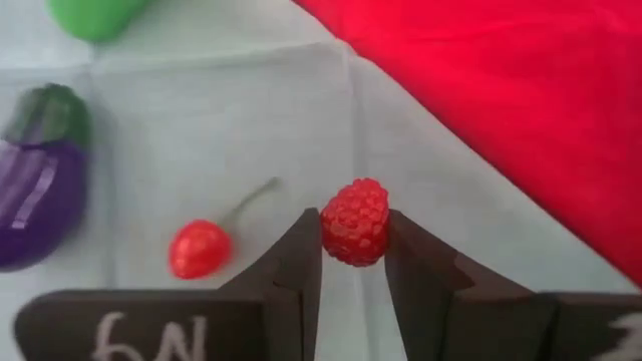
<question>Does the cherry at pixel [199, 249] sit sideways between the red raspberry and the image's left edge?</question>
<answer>yes</answer>
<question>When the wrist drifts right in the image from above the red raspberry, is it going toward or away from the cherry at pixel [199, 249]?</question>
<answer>away from</answer>
